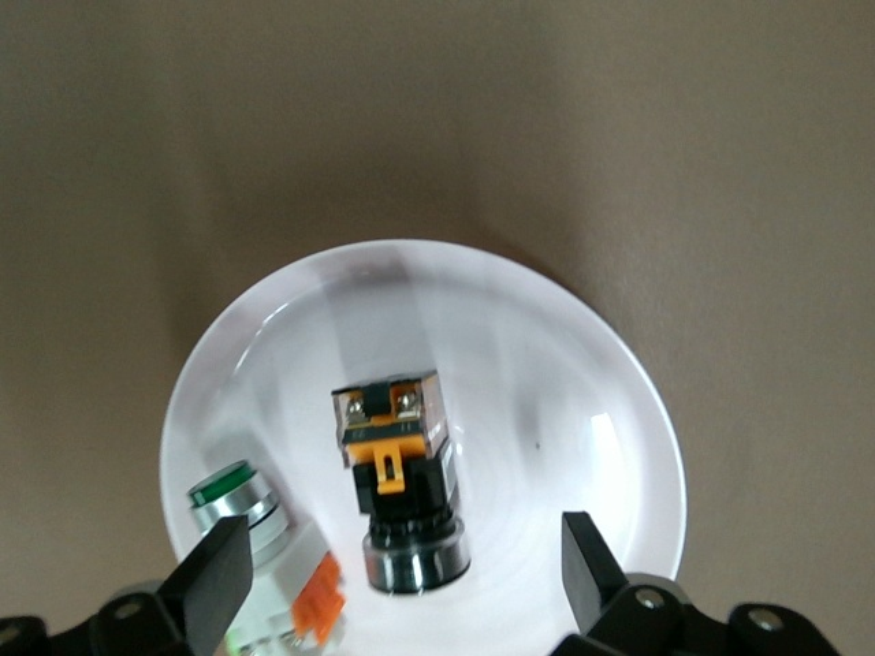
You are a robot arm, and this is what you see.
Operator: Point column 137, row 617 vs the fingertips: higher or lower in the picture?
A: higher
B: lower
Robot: B
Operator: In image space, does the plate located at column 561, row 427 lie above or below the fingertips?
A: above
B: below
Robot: A
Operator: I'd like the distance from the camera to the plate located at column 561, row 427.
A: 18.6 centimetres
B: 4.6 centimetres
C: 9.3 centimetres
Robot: A
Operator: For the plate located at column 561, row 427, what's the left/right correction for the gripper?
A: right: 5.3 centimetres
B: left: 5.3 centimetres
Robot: A
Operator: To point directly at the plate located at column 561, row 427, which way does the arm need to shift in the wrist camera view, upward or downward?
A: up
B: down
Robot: A
